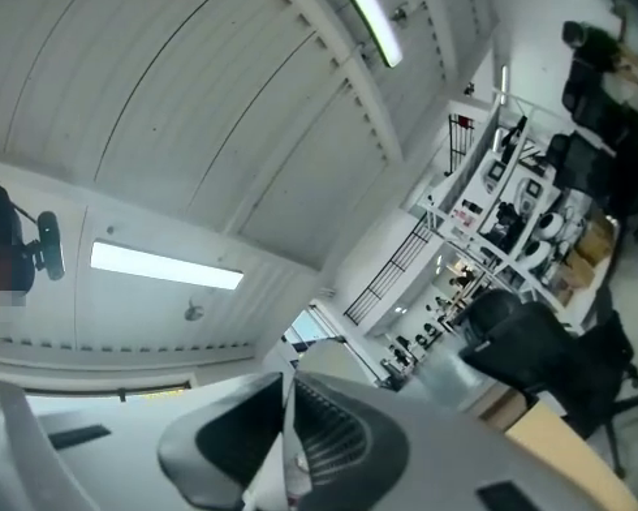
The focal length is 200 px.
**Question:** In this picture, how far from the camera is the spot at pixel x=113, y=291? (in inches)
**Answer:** 44.3 inches

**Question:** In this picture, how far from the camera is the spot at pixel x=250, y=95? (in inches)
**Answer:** 46.2 inches

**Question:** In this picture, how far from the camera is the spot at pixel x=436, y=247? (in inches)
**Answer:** 210.3 inches

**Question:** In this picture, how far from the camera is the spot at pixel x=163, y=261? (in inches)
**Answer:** 41.8 inches

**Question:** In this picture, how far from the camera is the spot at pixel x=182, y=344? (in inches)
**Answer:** 79.3 inches

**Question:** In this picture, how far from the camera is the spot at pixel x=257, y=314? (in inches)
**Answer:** 105.8 inches

